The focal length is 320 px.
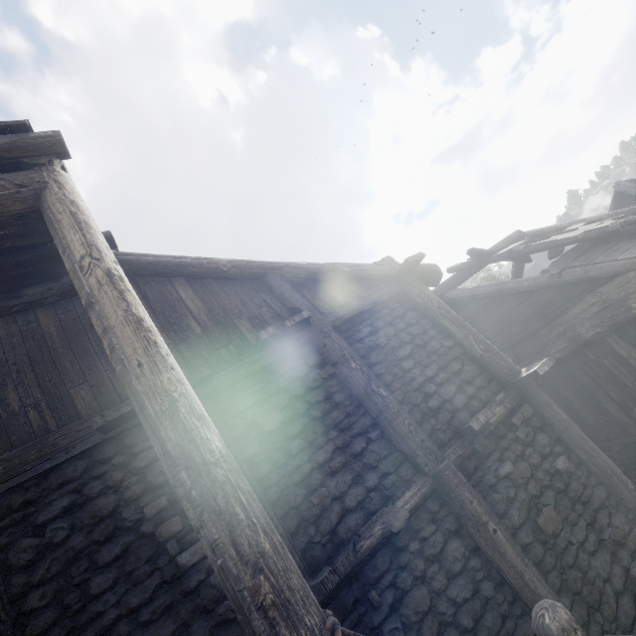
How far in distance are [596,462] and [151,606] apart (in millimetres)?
6572

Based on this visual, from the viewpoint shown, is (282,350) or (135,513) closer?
(135,513)

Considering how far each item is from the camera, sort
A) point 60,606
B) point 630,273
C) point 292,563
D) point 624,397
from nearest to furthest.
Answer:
1. point 292,563
2. point 60,606
3. point 630,273
4. point 624,397

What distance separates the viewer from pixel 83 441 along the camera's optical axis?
4.01 meters

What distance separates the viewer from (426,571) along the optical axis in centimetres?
397

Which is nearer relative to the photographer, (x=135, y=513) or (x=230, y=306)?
(x=135, y=513)

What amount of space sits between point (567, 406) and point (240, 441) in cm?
852

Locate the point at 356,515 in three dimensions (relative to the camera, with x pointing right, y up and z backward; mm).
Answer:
(502, -2588, -4172)

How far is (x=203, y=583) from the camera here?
11.6 feet

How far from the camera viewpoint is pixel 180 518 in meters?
3.81

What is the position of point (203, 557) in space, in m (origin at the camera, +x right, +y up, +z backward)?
(-1.33, -2.77, -3.67)

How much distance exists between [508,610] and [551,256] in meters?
8.36

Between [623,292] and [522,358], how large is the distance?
3.02m

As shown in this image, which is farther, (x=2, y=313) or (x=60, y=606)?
(x=2, y=313)

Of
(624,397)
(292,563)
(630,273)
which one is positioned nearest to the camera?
(292,563)

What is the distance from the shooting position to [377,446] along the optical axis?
4.71 meters

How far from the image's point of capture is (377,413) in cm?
491

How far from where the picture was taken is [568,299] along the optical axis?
24.5ft

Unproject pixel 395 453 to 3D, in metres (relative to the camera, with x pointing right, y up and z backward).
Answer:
(1.14, -2.00, -4.70)

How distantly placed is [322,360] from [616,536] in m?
5.09

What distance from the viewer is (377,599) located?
12.0ft

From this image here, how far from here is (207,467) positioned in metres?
2.19

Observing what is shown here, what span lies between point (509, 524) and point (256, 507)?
4.12m
